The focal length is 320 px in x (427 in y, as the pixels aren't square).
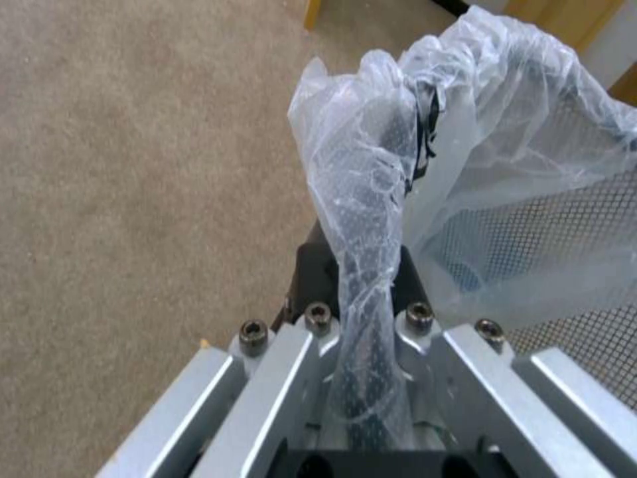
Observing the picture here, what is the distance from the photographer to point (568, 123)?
154mm

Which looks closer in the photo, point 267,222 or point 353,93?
point 353,93

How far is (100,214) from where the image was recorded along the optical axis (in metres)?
0.397

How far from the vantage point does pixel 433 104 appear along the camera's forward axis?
0.351 feet

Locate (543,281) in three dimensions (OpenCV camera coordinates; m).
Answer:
(0.140, 0.019, 0.197)

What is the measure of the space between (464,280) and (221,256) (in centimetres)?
31.9

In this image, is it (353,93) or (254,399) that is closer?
(254,399)

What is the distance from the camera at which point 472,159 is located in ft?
0.534

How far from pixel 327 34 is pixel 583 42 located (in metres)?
0.655

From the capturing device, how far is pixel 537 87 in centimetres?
14.4

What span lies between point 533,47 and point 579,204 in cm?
8.0

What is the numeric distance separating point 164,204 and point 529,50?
42.3cm

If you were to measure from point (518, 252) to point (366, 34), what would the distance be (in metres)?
0.852

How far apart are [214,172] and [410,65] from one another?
0.425 metres

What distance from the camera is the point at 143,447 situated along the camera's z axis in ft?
0.200

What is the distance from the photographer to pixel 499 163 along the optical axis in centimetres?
16.6

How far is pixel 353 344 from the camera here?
3.62 inches

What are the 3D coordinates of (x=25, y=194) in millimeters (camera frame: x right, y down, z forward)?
(-342, -41, 373)

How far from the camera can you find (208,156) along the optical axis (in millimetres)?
502

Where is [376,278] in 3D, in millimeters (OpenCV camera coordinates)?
(18, 8, 96)

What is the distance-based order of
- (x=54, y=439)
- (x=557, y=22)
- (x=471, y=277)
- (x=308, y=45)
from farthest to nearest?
(x=557, y=22) > (x=308, y=45) > (x=54, y=439) > (x=471, y=277)

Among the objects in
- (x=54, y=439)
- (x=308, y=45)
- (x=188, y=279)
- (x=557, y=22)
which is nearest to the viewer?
(x=54, y=439)
